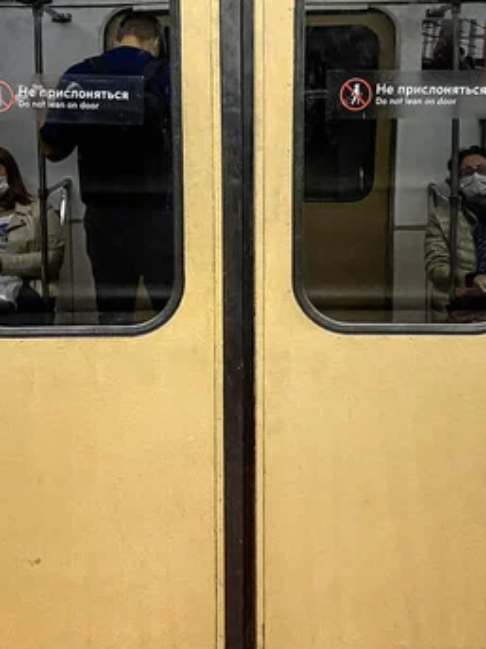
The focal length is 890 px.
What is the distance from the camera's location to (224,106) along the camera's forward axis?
231 centimetres

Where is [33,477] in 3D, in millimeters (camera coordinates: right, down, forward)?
(-589, 427, 2531)

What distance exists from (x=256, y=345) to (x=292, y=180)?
46cm

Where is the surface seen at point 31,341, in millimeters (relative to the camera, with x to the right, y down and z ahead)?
(-581, 45, 2444)

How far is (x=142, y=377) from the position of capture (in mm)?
2468

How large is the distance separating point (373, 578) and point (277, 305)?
0.84 m

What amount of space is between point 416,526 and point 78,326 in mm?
1108

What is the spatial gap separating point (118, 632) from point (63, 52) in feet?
5.38

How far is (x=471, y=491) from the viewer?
2547mm

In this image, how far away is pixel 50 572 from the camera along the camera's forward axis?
8.50 ft

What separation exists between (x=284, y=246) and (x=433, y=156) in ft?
1.54

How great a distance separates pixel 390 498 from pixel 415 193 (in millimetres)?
858

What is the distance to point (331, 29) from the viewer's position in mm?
2277

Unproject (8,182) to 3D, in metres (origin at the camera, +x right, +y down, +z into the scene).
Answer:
(-0.63, -0.38, 2.37)

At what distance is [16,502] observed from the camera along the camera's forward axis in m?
2.55

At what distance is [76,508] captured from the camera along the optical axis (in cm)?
255

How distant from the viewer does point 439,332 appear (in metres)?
2.45

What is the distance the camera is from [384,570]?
2.60 meters
